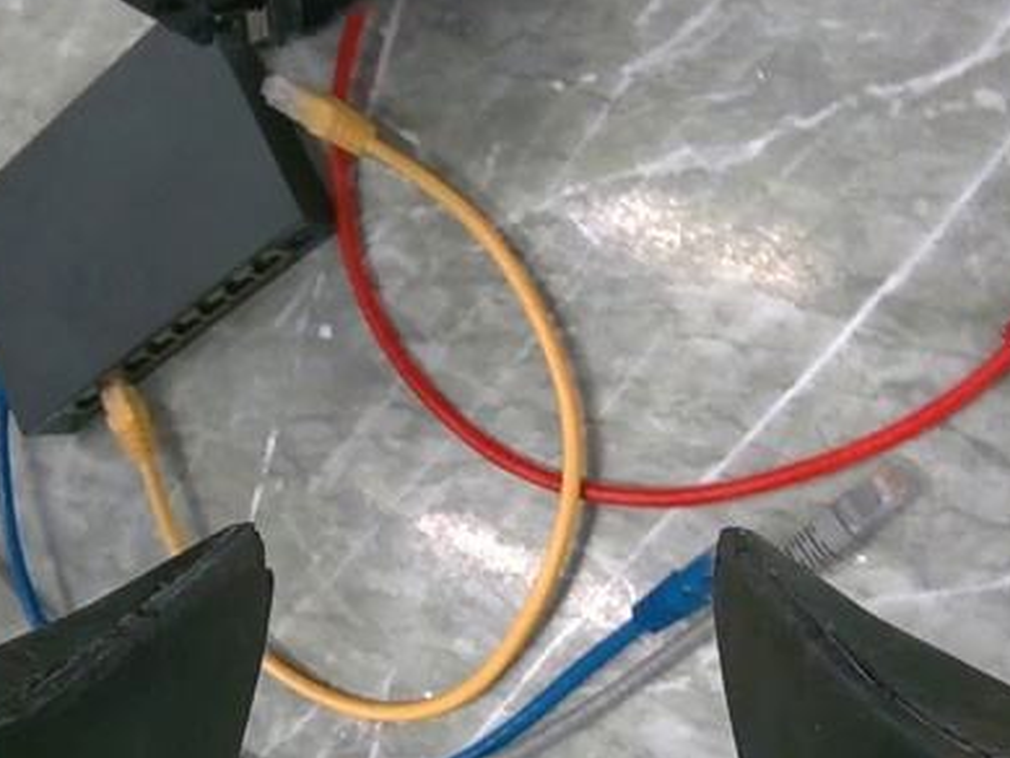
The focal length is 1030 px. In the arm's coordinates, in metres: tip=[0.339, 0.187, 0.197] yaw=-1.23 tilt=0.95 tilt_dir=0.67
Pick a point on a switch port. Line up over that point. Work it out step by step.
Switch port: pixel (229, 299)
Where the gripper would land: (760, 488)
Offset right in the image ≈ -0.196 m
Offset up in the image ≈ 0.067 m
Image right, in the arm's axes = (cos(yaw), sin(yaw)) = (cos(-1.23), sin(-1.23)) = (0.334, -0.942)
Image up, in the arm's axes = (-sin(yaw), cos(yaw)) = (0.942, 0.334)
Move = offset right × image right + offset up × image up = -0.196 × (0.334, -0.942) + 0.067 × (0.942, 0.334) = (-0.002, 0.207) m
Goal = tip + move = (0.339, 0.187) + (-0.002, 0.207) = (0.337, 0.394) m
Distance to move = √((-0.002)² + 0.207²) = 0.207 m
Already lined up (within 0.02 m)? 0.207 ≥ 0.02, so no
